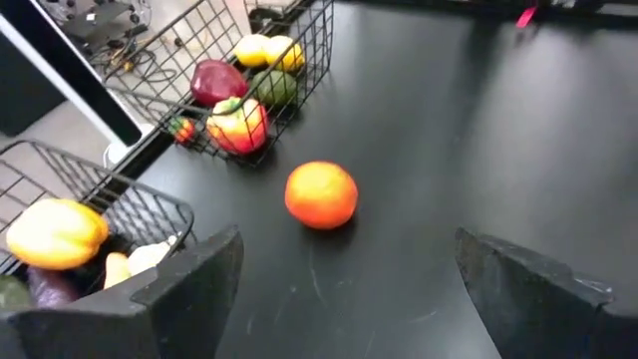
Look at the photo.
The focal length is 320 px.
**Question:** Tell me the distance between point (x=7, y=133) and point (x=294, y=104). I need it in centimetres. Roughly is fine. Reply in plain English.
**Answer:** The estimated distance from point (x=294, y=104) to point (x=7, y=133) is 258cm.

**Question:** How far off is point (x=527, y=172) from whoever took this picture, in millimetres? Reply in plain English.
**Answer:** Point (x=527, y=172) sits 370mm from the camera.

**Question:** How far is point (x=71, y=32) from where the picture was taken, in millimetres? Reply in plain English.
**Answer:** Point (x=71, y=32) appears at a camera distance of 2550mm.

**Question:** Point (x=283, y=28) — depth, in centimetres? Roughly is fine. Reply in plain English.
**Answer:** In this image, the depth of point (x=283, y=28) is roughly 64cm.

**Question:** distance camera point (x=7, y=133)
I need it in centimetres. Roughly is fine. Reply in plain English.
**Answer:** The camera sees point (x=7, y=133) at a depth of 210cm.

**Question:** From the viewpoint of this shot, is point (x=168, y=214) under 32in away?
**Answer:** Yes

